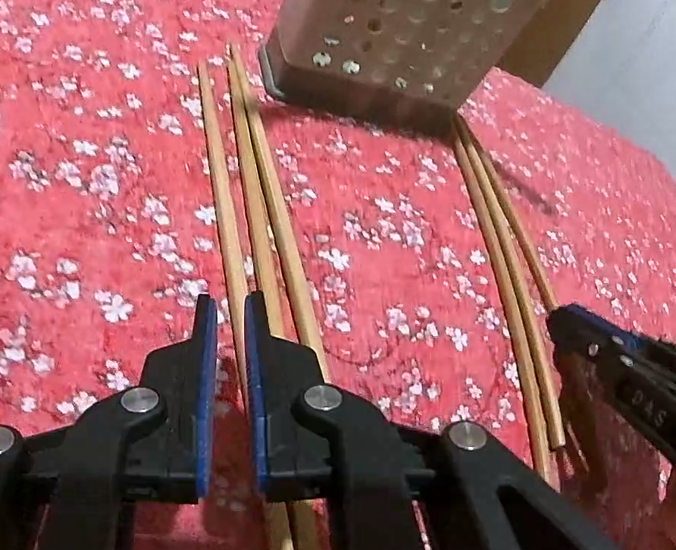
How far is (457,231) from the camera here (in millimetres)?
253

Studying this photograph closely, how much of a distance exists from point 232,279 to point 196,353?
7.9 centimetres

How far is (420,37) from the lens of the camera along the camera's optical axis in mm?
228

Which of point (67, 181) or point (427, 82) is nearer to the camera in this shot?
point (67, 181)

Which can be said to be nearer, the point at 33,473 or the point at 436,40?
the point at 33,473

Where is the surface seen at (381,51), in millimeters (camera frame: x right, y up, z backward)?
(28, 118, -232)

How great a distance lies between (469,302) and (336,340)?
8.2cm

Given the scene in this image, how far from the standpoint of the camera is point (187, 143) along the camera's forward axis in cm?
19.6

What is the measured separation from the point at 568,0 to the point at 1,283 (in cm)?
206.9

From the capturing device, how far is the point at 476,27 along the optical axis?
0.229 metres

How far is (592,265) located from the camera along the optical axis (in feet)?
1.032

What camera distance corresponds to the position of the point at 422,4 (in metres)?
0.209

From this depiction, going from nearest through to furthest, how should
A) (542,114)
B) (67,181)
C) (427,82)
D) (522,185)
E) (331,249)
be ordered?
(67,181) < (331,249) < (427,82) < (522,185) < (542,114)

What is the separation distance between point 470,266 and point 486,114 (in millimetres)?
186

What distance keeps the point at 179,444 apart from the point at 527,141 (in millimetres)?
386

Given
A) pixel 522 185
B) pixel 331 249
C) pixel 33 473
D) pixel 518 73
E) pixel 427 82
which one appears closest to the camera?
pixel 33 473

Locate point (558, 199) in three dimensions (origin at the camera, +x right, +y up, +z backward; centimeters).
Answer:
(18.0, 5.2, -34.4)

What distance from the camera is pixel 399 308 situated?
0.204m

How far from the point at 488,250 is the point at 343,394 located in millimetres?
195

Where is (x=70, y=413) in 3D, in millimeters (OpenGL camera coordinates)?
(-76, -45, -119)

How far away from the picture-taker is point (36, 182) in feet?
0.488

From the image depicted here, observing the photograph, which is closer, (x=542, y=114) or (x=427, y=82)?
(x=427, y=82)

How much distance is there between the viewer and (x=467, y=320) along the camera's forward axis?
220mm
